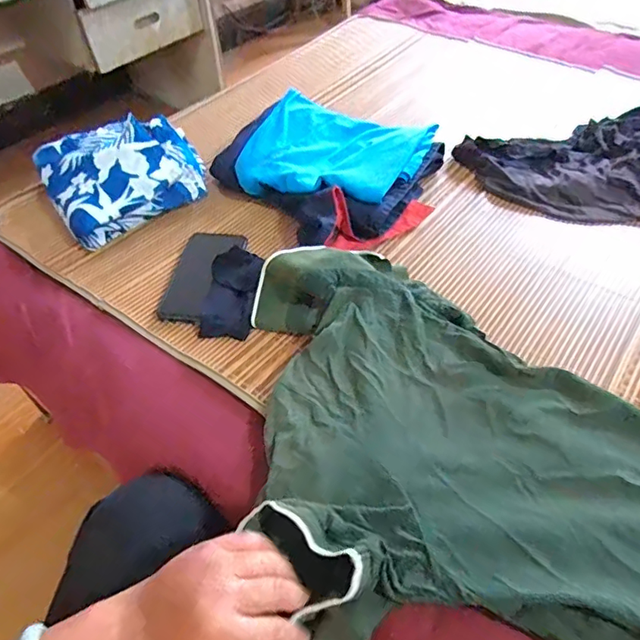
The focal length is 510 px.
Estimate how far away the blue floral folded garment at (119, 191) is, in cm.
76.7
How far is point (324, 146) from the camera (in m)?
0.745
